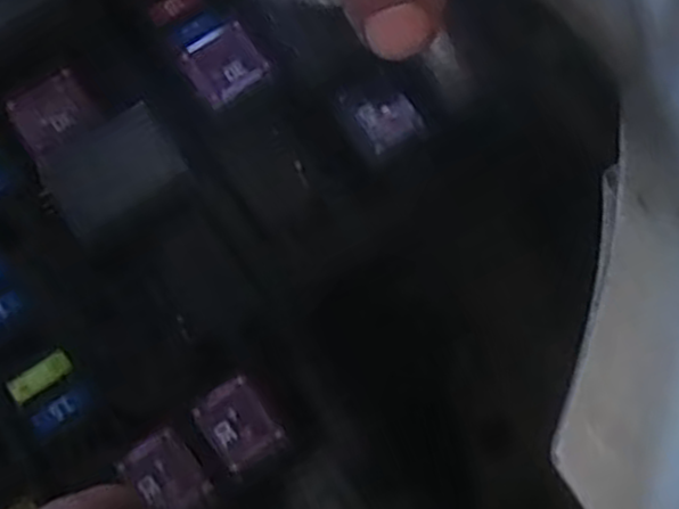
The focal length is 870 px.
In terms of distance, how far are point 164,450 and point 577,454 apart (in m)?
0.072

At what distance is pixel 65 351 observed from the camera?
0.159 meters

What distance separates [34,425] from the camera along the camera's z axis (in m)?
0.155

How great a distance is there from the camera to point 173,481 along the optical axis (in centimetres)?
15.4

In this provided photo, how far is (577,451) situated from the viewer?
0.127 m

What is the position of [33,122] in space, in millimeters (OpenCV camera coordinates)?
(-57, -25, 162)

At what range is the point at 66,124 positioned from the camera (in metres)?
0.163

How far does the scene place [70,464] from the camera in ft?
0.504

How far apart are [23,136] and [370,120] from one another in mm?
65

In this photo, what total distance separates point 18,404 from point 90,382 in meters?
0.013

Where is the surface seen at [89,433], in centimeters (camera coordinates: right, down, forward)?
(-4.5, 3.2, 15.5)

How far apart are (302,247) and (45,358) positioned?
0.174 feet

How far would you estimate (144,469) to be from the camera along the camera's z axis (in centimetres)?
15.5

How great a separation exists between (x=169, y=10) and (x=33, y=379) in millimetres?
77

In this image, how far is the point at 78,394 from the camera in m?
0.158

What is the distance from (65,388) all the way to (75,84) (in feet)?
0.187

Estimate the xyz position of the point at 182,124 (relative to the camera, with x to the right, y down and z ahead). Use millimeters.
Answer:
(-30, -25, 168)

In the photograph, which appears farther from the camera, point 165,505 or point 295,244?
point 295,244

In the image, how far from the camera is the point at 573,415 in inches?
5.08
